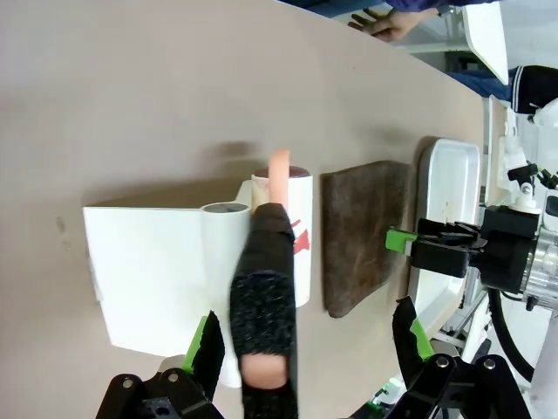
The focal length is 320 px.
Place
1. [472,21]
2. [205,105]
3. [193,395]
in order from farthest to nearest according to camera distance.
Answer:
[472,21], [205,105], [193,395]

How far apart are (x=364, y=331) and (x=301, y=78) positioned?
13.84 inches

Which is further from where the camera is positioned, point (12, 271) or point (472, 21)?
point (472, 21)

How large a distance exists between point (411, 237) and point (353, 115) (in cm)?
14.8

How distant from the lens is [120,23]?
0.164 meters

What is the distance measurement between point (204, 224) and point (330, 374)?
34.1 cm

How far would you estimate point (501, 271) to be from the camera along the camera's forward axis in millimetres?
266

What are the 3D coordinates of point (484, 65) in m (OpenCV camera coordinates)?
(1.997, -1.440, 2.382)

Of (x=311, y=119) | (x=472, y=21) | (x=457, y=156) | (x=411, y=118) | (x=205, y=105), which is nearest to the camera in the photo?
(x=205, y=105)

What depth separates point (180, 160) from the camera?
0.215m

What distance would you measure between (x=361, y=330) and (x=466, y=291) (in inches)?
63.08

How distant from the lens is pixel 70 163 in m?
0.165

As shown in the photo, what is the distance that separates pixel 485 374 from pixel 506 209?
0.877ft

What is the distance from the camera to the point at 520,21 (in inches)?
78.82

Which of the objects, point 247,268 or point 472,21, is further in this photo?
point 472,21

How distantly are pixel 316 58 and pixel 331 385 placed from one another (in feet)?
1.369

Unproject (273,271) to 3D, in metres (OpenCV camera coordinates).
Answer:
(-0.002, 0.016, 0.089)

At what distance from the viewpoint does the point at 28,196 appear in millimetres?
150

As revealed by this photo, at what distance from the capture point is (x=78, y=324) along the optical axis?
0.180m

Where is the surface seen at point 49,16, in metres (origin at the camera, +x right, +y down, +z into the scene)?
(-0.144, -0.124, 0.131)

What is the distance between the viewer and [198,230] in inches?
6.49

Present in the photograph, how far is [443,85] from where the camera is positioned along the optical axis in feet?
1.598

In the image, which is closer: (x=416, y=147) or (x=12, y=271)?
(x=12, y=271)
